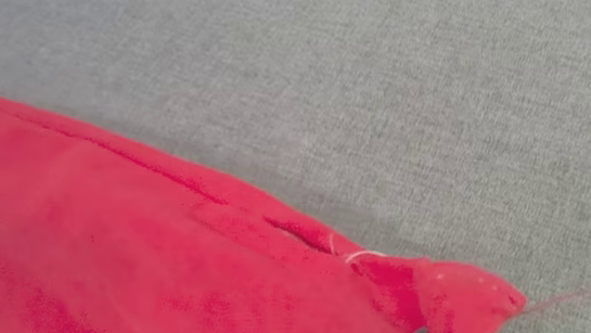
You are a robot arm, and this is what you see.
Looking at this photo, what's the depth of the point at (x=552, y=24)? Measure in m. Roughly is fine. 0.21 meters
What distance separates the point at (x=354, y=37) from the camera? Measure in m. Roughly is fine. 0.22 meters
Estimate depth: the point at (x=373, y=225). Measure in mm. 175 millimeters
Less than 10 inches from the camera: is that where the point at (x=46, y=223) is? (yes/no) yes
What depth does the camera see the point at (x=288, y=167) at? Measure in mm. 195 millimeters
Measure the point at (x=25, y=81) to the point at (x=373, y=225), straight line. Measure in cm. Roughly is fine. 16 centimeters
